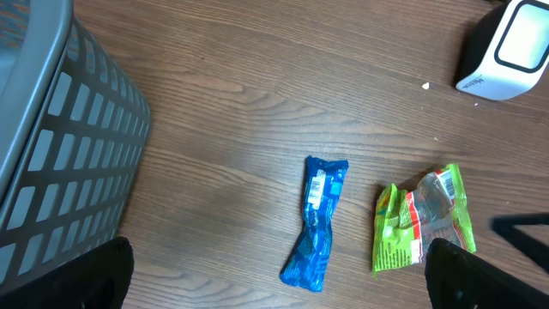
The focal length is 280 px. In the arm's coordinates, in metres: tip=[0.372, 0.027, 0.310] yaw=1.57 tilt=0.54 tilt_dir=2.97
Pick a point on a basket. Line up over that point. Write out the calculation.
Basket: at (75, 112)
Spot straight below the gripper: (252, 193)
Error right in the picture ~ -0.135 m
Error up in the picture ~ 0.071 m
Picture right, in the arm's axes = (cos(yaw), sin(yaw)) = (cos(1.57), sin(1.57)) = (0.001, 1.000)
Picture up, in the arm's axes = (-sin(yaw), cos(yaw)) = (-1.000, 0.001)
Move = error right * picture right + error up * picture up = -0.135 * (0.001, 1.000) + 0.071 * (-1.000, 0.001) = (-0.071, -0.135) m
Goal = tip + move = (0.372, 0.027) + (-0.071, -0.135) = (0.301, -0.108) m
Distance to move = sqrt((-0.071)**2 + (-0.135)**2) = 0.153 m
Lined up before moving (within 0.02 m)? 0.153 >= 0.02, so no
